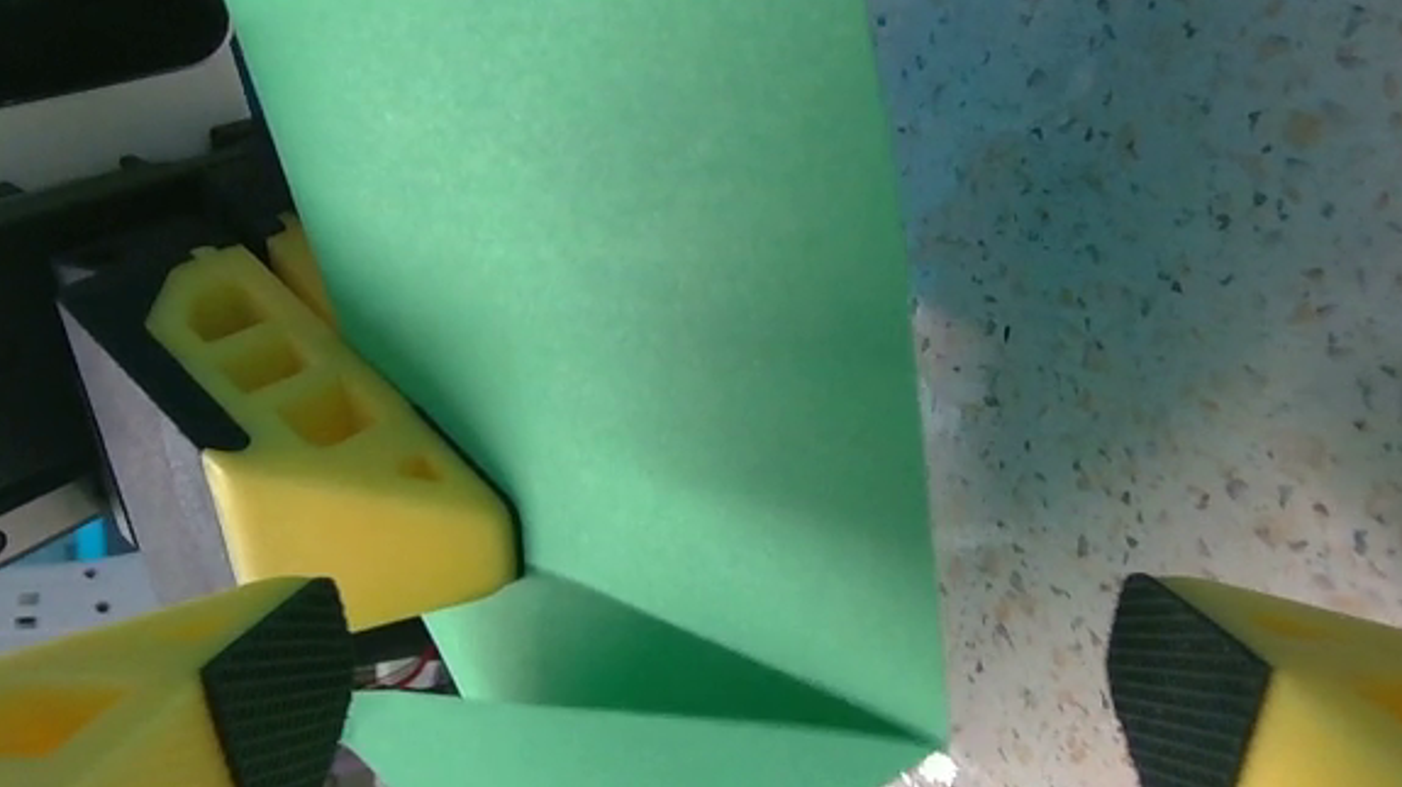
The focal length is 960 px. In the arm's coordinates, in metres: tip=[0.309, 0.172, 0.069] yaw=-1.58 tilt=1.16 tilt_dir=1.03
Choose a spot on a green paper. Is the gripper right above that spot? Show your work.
Green paper: at (730, 473)
Spot straight below the gripper: (829, 606)
Gap right in the picture ≈ -0.006 m
Gap up in the picture ≈ 0.014 m
Picture right, in the arm's axes = (cos(yaw), sin(yaw)) = (cos(-1.58), sin(-1.58)) = (-0.009, -1.000)
Picture up, in the arm's axes = (-sin(yaw), cos(yaw)) = (1.000, -0.009)
Move = gap right · picture right + gap up · picture up = -0.006 · (-0.009, -1.000) + 0.014 · (1.000, -0.009) = (0.014, 0.006) m
New position = tip + move = (0.309, 0.172) + (0.014, 0.006) = (0.323, 0.178) m
Length of the move = √(0.014² + 0.006²) = 0.015 m
Lined up (within 0.02 m)? 0.015 < 0.02, so yes
